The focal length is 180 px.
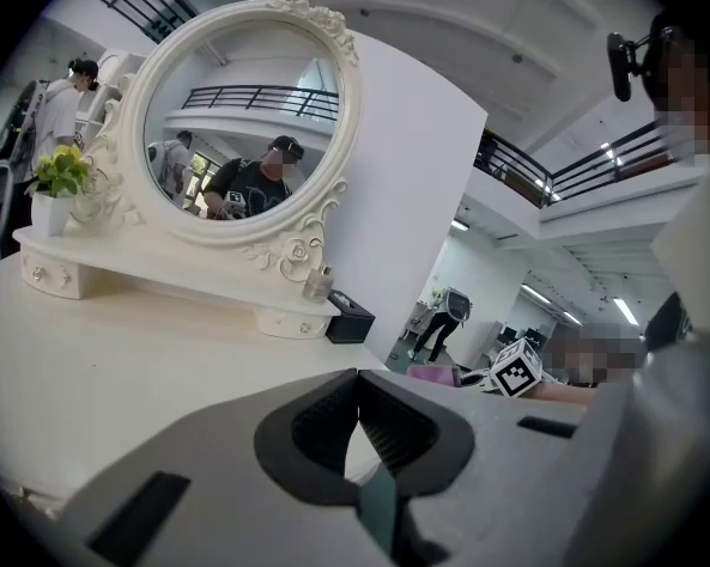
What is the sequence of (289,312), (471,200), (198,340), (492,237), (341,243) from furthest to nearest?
(492,237) > (471,200) > (341,243) > (289,312) > (198,340)

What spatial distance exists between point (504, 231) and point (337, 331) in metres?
3.512

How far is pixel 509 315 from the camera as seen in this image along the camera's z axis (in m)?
3.235

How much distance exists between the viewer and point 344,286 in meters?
0.604

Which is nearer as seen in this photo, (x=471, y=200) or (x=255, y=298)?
(x=255, y=298)

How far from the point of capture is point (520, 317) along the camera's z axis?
3296 millimetres

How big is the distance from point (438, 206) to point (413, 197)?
0.453 ft

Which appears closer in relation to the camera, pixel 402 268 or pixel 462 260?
pixel 402 268

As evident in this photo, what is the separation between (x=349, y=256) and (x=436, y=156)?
54.4cm

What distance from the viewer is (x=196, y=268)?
0.318 meters

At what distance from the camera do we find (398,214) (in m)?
0.601

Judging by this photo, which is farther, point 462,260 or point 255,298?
point 462,260

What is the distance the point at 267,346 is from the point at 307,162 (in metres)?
0.475

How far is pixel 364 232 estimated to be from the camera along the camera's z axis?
57.2cm

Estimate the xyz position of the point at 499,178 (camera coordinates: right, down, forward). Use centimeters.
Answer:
(225.5, -162.8, 212.8)

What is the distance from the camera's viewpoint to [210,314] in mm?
334

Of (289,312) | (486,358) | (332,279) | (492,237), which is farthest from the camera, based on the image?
(492,237)

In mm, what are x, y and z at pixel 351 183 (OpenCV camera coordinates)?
(-11, -310, 516)

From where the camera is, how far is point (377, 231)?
1.936 feet

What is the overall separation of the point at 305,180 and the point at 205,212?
0.262 meters

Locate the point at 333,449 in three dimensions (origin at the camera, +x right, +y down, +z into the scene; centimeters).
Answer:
(-1.1, 8.7, 7.5)

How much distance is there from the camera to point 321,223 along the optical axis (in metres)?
0.461

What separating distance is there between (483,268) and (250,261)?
397.6cm
